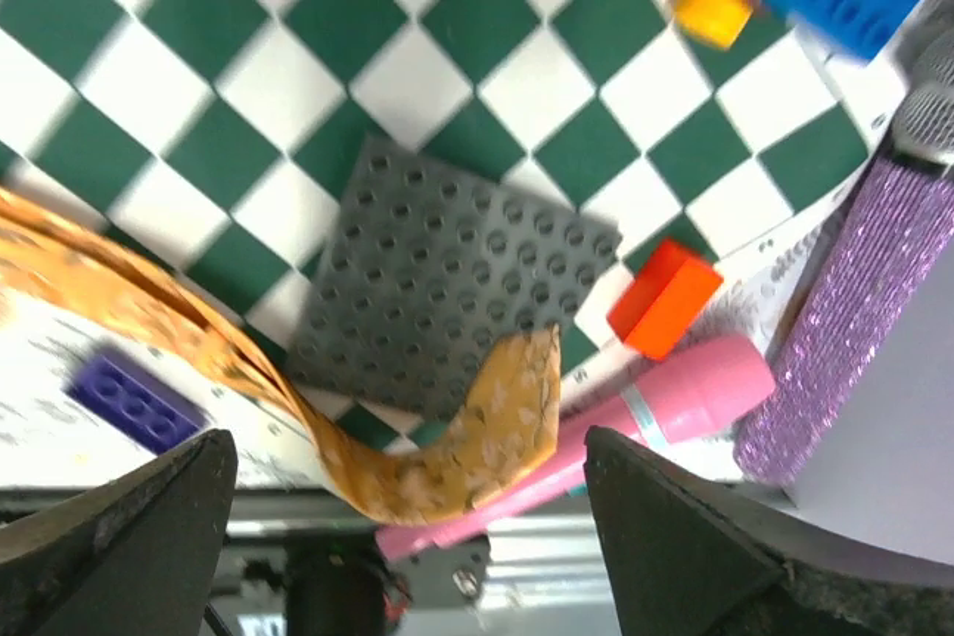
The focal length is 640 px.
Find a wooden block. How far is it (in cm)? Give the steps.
Position in the image: (659, 306)
Endpoints: (629, 345), (696, 256)
Apparent size = √((696 − 629)² + (345 − 256)²) = 111 px
Physical size ≈ 5.2 cm
Depth = focal length × physical size / apparent size = 640 × 5.2 / 111 = 30.0 cm
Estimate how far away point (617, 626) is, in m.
0.495
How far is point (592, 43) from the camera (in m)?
0.258
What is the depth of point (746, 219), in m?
0.306
